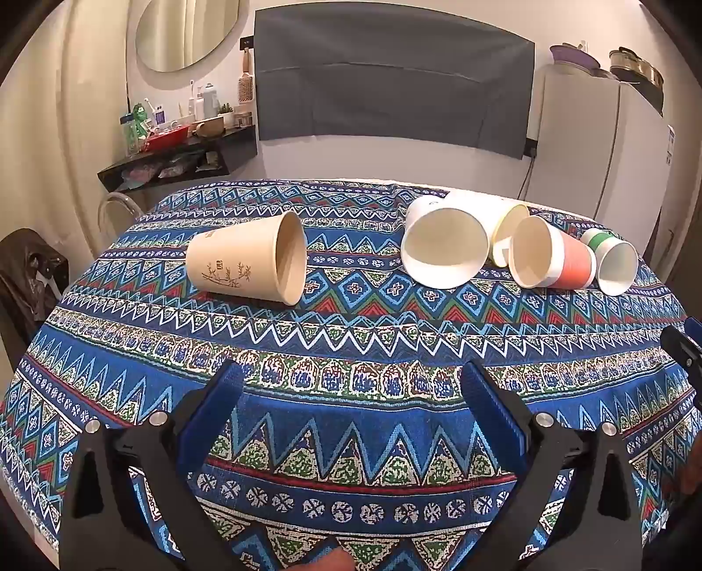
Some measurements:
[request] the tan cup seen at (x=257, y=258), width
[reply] About 2.2 inches.
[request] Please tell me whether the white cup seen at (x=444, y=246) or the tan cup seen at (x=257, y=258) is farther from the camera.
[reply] The white cup.
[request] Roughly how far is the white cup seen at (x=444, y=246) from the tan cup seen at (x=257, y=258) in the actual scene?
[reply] About 6.3 inches.
